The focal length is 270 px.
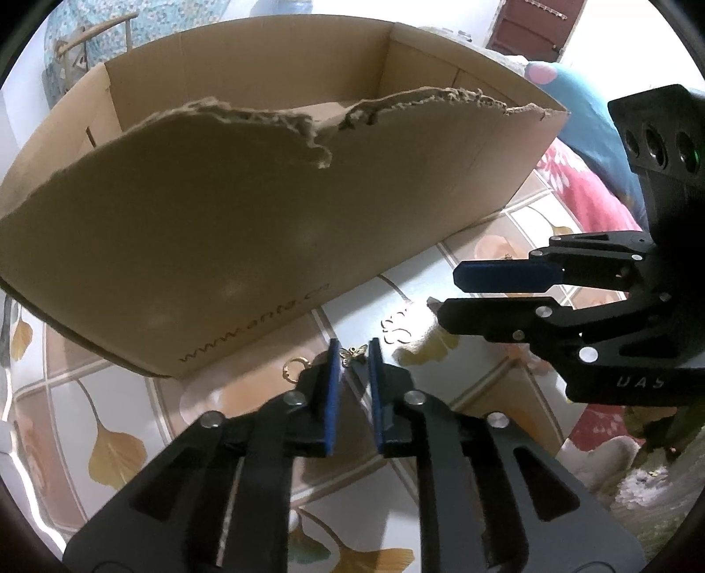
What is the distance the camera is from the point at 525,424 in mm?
122

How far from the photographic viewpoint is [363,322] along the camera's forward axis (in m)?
0.141

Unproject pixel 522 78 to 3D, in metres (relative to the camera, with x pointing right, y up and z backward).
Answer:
(0.138, 0.165, -0.141)

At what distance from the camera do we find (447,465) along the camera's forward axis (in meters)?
0.050

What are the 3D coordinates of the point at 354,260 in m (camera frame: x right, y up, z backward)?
(0.000, 0.009, -0.115)

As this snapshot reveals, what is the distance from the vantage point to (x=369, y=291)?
0.151 metres

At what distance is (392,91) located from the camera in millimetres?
261

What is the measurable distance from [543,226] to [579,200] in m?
0.142

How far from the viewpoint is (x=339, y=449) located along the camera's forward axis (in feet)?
0.349

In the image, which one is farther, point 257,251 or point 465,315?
point 465,315

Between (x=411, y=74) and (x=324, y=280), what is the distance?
0.261m

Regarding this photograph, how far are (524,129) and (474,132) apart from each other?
53 millimetres

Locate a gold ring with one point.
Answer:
(294,366)

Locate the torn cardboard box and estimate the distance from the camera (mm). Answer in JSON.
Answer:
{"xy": [247, 230], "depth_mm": 60}

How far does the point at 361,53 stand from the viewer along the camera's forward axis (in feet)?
0.714

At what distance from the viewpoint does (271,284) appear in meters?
0.089

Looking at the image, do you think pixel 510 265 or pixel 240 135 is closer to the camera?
pixel 240 135

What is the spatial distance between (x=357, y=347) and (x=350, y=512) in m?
0.085

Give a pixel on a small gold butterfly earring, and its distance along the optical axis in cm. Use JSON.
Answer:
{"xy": [355, 354], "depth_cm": 13.1}

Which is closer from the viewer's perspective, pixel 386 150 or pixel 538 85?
pixel 386 150
